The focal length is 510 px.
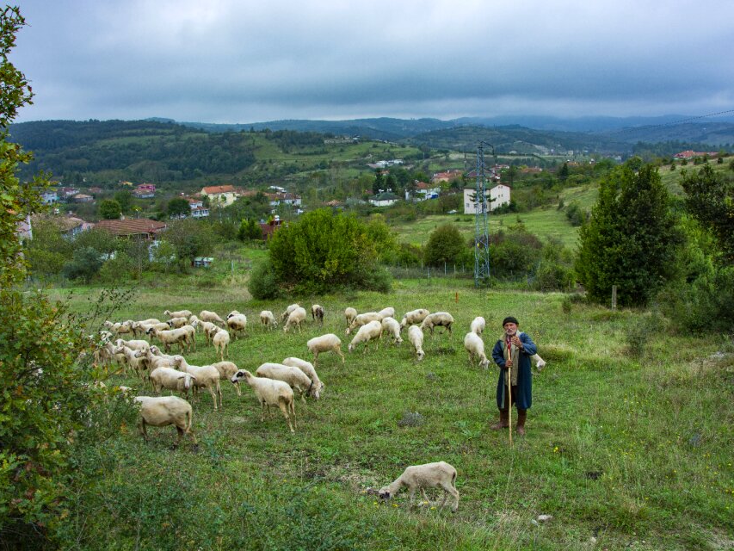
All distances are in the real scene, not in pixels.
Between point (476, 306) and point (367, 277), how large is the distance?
8221 mm

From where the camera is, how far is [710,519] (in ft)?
20.5

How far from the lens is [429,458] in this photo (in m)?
8.16

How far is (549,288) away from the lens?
1459 inches

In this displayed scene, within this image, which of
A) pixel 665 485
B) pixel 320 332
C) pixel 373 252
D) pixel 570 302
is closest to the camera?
pixel 665 485

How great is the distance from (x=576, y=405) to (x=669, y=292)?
34.5ft

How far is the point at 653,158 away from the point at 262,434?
82.1 m

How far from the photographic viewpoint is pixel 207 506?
5.15m

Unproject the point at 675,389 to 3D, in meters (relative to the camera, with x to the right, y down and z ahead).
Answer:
(6.33, 2.34, 10.44)

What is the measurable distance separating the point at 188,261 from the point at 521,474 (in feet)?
132

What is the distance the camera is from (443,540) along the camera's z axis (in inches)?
209

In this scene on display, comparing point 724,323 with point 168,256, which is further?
point 168,256

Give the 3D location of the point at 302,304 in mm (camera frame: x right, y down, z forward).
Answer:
(-3272, 1464, 26140)

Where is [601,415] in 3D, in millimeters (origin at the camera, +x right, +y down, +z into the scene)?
(4427, 2635, 9603)

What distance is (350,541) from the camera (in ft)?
16.1

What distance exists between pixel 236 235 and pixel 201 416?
201 ft

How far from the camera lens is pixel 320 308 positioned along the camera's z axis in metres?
20.1

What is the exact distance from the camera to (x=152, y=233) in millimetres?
59131

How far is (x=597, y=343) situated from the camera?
15.0 meters

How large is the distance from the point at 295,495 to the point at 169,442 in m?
4.67

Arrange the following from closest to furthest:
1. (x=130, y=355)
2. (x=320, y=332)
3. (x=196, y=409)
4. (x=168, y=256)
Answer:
1. (x=196, y=409)
2. (x=130, y=355)
3. (x=320, y=332)
4. (x=168, y=256)

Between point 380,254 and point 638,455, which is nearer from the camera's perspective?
point 638,455

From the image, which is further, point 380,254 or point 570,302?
point 380,254
